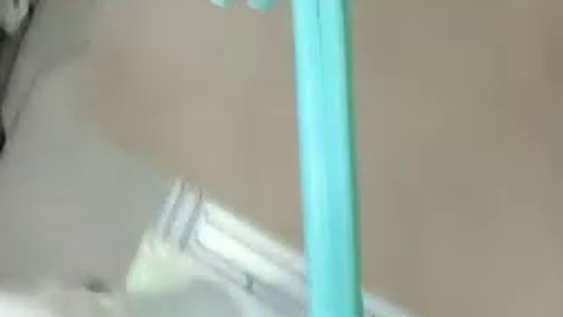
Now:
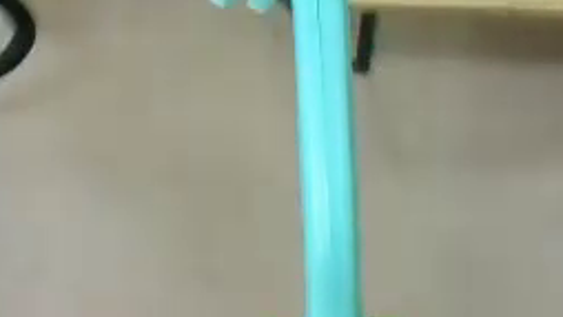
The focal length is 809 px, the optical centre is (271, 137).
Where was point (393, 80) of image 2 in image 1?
out of view
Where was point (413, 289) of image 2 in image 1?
[523, 63]
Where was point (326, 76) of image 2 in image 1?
moved
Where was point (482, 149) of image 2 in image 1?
out of view
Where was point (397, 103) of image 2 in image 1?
out of view
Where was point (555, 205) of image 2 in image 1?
out of view
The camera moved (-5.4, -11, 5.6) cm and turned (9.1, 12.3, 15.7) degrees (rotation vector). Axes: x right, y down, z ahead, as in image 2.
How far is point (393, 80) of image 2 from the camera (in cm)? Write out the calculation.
Same point in image 1: out of view, so can't triangulate
Depth ≈ 65.4 cm
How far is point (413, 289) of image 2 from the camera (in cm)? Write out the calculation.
Same point in image 1: (523, 63)
Lens distortion: too large to triangulate
Depth ≈ 61.6 cm
